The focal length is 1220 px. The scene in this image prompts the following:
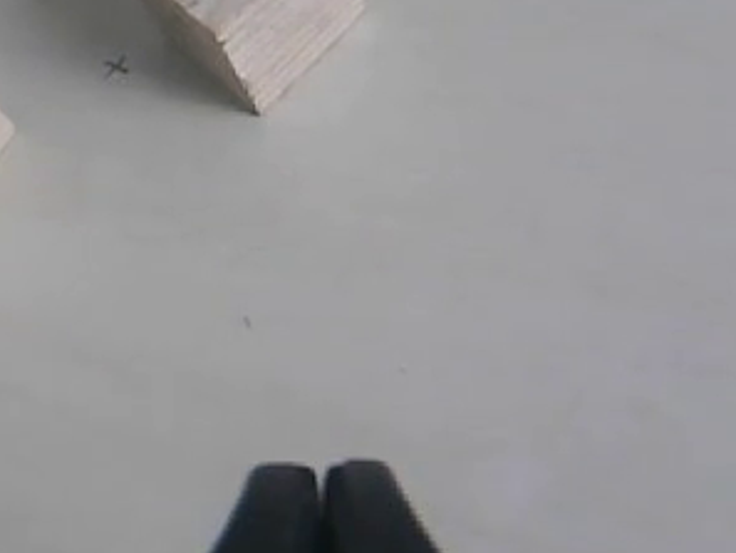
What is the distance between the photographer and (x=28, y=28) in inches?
16.28

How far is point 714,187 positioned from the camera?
1.129 feet

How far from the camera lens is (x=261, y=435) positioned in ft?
1.131

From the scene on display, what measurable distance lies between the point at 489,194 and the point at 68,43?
0.513 ft

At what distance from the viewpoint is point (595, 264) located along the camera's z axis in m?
0.343

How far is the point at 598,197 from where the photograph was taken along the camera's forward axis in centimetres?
35.0

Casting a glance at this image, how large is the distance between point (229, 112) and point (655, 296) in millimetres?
143

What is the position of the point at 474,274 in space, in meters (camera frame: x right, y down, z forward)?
(0.030, -0.001, 0.349)

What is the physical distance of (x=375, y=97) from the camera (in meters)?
0.376

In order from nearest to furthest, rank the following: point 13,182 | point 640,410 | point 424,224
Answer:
point 640,410 < point 424,224 < point 13,182

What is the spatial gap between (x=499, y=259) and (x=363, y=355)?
0.156 ft

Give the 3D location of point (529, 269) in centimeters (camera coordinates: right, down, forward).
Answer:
(4.5, -0.2, 34.6)

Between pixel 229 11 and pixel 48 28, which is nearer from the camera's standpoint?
pixel 229 11

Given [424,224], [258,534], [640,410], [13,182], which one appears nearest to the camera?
[258,534]

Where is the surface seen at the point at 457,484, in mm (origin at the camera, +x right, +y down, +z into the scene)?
(23, 55, 329)

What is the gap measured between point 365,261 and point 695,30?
0.118 metres

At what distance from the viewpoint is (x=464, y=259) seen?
0.351 meters

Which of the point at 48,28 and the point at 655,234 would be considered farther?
the point at 48,28

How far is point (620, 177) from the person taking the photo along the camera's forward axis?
0.351 m

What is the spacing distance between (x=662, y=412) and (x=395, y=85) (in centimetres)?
12.7

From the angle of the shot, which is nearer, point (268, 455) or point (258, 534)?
point (258, 534)

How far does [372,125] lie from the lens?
37.3cm

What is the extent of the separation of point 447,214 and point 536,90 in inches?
1.86
